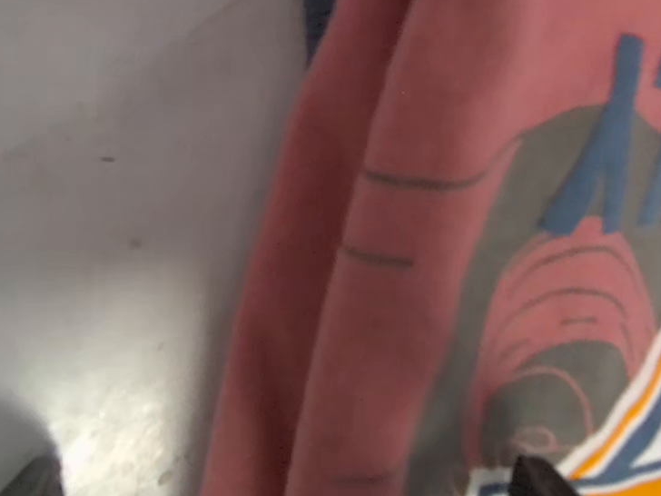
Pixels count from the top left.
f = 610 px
Relative to the camera, is the surface at [291, 363] farther off than the surface at [619, 470]? Answer in JSON. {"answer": false}
From the camera, how far is the surface at [97, 223] (m)? Answer in JSON. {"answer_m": 0.090}
Out of the surface at [44, 231] and the surface at [281, 477], which is closer in? Answer in JSON. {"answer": "surface at [44, 231]"}
From the camera, how far is the surface at [169, 163] (m)? Answer in JSON. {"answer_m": 0.092}
What distance separates the surface at [119, 350] from the camera (m)? Answer in JSON. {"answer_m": 0.100}
